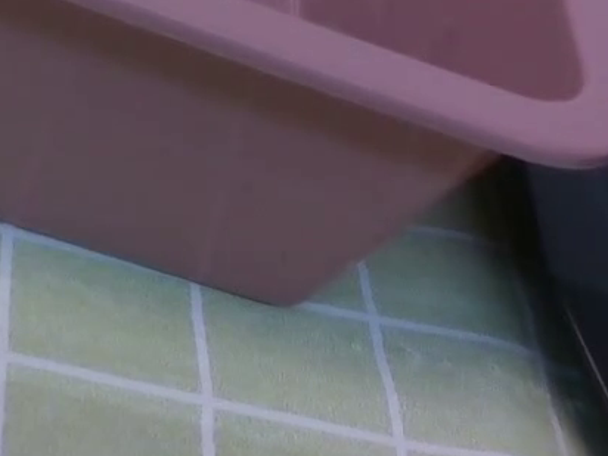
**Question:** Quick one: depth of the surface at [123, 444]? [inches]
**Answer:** It's 10.6 inches away.

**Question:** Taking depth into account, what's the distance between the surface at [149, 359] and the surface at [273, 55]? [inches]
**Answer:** Looks like 3.4 inches.

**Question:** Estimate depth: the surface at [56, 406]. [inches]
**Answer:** Its depth is about 10.6 inches.

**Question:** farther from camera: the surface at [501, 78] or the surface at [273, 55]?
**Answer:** It's the surface at [501, 78].

